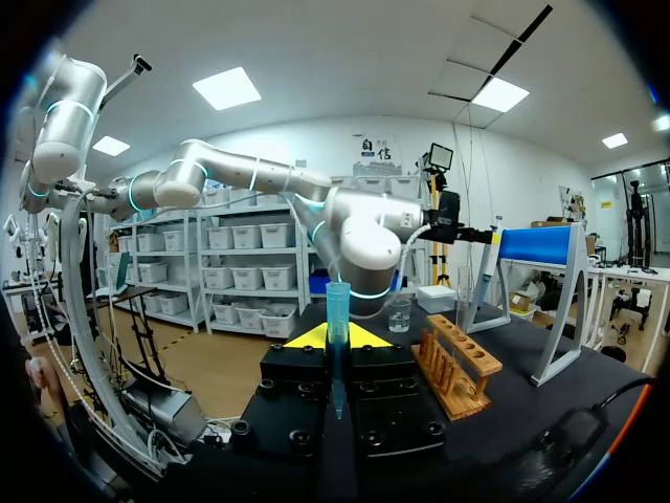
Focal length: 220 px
(1) Is pixel (312, 314) nearer to the camera than pixel (351, 59), or the other way round? Reply in plain English.
Solution: Pixel (312, 314), by the look of it.
(2) Pixel (165, 327) and pixel (249, 389): distance? Reply in plain English.
Solution: About 177 centimeters.
(3) Estimate the distance from the camera to pixel (205, 373). Reply in plain English.
Solution: Approximately 130 centimeters.
(4) How far is pixel (249, 389) from me, looking through this camera? Reply in plain English.
Solution: Roughly 121 centimeters from the viewpoint.
(5) Estimate depth: pixel (519, 220). Reply in plain English.
Solution: About 248 centimeters from the camera.
